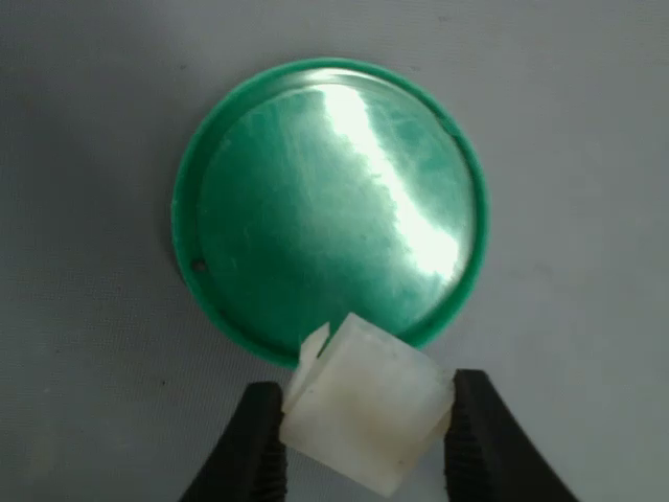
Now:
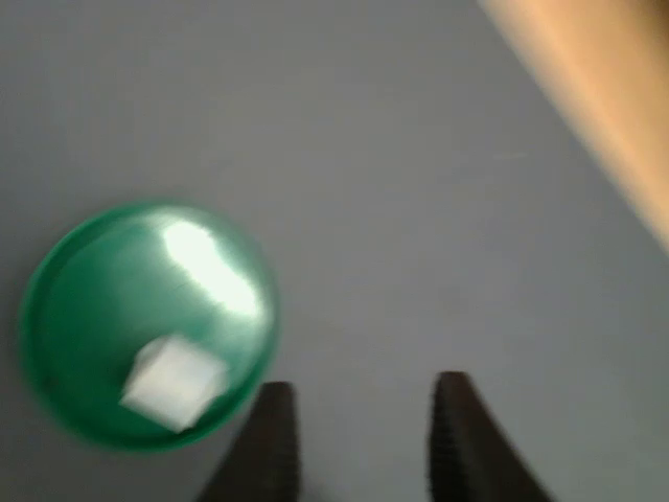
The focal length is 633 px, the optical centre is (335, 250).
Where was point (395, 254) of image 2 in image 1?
[642, 186]
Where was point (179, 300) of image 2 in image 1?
[353, 202]
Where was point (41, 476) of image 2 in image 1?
[169, 376]
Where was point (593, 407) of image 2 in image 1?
out of view
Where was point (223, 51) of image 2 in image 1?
out of view
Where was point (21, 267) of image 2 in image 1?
[173, 130]
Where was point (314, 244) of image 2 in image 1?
[535, 156]
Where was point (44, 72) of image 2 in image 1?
out of view
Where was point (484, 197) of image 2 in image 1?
out of view
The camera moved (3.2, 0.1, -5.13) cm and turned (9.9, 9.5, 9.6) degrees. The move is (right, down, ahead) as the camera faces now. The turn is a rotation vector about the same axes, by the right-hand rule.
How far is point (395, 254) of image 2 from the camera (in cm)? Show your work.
In image 1: (642, 186)
Lens distortion: small
Without the rotation = (642, 186) rotated by (-9.9, -9.5, -9.6) degrees = (514, 258)
Disparity in x = 514 - 395 = 119 px
Pixels from centre = 514 - 335 = 179 px
Depth = (focal length * move right - pixels from centre * move ahead) / disparity = (633 * 3.2 - 179 * (-5.13)) / 119 = (2025.6 - (-918.27)) / 119 = 2943.87 / 119 = 24.7 cm
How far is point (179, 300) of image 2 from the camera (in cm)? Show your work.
In image 1: (353, 202)
Lens distortion: small
Without the rotation = (353, 202) rotated by (-9.9, -9.5, -9.6) degrees = (249, 318)
Disparity in x = 249 - 179 = 70 px
Pixels from centre = 249 - 335 = -86 px
Depth = (focal length * move right - pixels from centre * move ahead) / disparity = (633 * 3.2 - (-86) * (-5.13)) / 70 = (2025.6 - 441.18) / 70 = 1584.42 / 70 = 22.6 cm
